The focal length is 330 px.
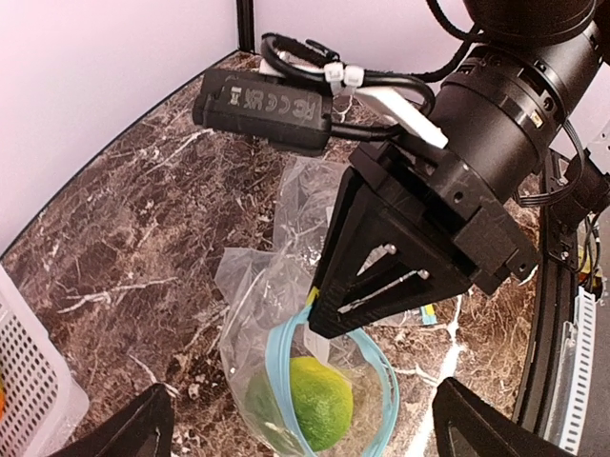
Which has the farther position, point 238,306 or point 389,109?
point 238,306

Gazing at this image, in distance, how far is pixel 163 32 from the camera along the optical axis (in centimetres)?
51.0

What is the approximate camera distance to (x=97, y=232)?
1.292 feet

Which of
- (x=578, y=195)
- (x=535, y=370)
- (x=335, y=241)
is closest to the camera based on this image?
(x=335, y=241)

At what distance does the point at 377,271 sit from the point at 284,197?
0.911ft

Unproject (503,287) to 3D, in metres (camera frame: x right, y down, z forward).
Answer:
(0.271, 0.075, 0.365)

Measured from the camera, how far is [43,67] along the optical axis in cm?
33.6

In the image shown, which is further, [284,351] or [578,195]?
[578,195]

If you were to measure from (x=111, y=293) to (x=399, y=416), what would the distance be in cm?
35.1

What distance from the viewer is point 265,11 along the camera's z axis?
0.667m

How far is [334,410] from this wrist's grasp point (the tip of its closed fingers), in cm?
11.1

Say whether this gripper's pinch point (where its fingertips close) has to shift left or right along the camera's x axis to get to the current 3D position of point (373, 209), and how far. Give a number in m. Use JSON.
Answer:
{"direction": "right", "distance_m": 0.026}

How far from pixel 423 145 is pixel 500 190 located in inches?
1.47

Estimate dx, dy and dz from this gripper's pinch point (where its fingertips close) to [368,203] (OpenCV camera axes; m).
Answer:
(0.024, -0.064, 0.029)

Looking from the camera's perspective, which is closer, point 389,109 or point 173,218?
point 389,109

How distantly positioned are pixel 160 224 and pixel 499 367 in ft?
1.505

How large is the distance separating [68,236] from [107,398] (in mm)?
238

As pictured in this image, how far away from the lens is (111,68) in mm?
452

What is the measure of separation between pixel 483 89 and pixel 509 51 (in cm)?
2.1

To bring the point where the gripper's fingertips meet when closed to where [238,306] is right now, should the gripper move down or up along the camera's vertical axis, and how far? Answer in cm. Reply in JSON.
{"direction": "down", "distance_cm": 2.8}

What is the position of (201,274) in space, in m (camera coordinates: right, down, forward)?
(-0.111, 0.052, 0.368)

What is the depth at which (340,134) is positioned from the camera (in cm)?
12.6

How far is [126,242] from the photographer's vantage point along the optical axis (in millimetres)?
388

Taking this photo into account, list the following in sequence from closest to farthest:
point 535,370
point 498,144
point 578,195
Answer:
point 498,144 → point 535,370 → point 578,195

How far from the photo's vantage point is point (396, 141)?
5.15 inches

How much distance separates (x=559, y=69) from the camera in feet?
0.299

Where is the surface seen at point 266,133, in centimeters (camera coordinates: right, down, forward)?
(-1.1, -3.5, 11.6)
